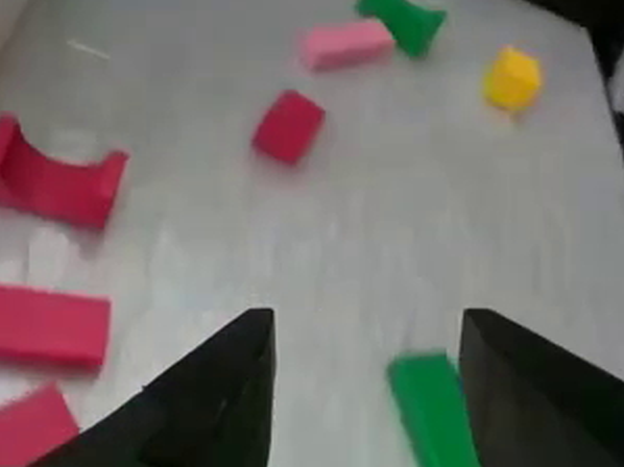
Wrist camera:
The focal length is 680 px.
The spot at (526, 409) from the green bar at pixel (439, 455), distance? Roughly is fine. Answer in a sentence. distance from the spot at (526, 409) to the green bar at pixel (439, 455) is roughly 25cm
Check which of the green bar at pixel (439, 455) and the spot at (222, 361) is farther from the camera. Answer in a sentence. Of the green bar at pixel (439, 455) and the spot at (222, 361), the more distant from the viewpoint is the green bar at pixel (439, 455).
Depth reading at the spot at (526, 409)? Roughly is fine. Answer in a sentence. The camera sees the spot at (526, 409) at a depth of 8cm.
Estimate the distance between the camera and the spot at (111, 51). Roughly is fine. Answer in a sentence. From where the picture was taken, the spot at (111, 51) is about 39cm away.
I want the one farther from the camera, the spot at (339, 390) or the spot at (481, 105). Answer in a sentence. For the spot at (339, 390) versus the spot at (481, 105), the deeper object is the spot at (481, 105).
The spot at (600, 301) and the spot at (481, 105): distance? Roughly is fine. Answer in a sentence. The spot at (481, 105) lies at a distance from the spot at (600, 301) of about 17cm.
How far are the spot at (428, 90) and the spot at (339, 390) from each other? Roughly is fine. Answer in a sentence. The actual distance between the spot at (428, 90) and the spot at (339, 390) is close to 25cm.
